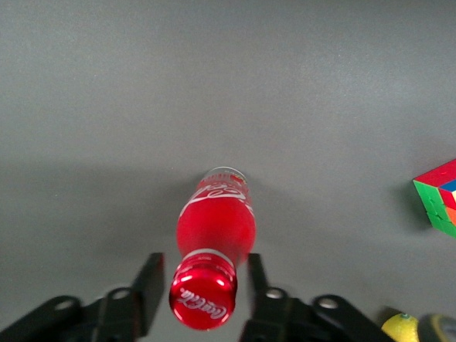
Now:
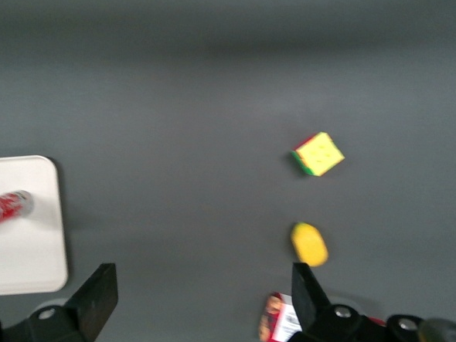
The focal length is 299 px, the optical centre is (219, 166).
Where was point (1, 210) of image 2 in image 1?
out of view
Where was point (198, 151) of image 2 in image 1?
[239, 153]
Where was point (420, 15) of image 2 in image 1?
out of view
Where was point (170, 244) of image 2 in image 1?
[162, 307]
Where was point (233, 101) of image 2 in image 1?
[324, 66]
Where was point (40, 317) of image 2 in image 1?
on the gripper
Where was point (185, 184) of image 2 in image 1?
hidden
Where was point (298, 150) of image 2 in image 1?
[454, 192]
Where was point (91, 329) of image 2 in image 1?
on the gripper
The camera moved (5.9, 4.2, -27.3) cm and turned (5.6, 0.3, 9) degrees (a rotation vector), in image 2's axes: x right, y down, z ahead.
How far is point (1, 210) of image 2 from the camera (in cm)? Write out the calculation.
Same point in image 1: out of view, so can't triangulate
Estimated depth ≈ 47.7 cm
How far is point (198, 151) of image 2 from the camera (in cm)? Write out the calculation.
Same point in image 1: (239, 153)
Lens distortion: small
With the camera's turn undone = (239, 153) rotated by (-5.6, -0.3, -9) degrees = (237, 179)
Shift in x = 237 - 198 = 39 px
Pixels from centre = 237 - 219 = 18 px
Depth = (focal length × move right - pixels from centre × move ahead) / shift = (299 × 5.9 - 18 × (-27.3)) / 39 = (1764.1 - (-491.4)) / 39 = 2255.5 / 39 = 57.8 cm
